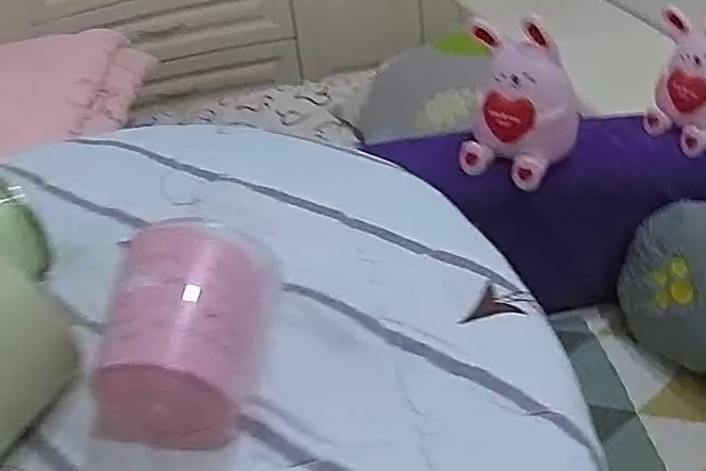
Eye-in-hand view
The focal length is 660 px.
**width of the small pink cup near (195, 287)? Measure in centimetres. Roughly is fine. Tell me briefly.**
6 cm, roughly.

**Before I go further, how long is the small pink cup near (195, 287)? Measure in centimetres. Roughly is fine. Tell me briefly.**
Approximately 9 cm.

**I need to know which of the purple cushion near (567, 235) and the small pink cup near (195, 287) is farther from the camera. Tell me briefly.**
The purple cushion is deeper.

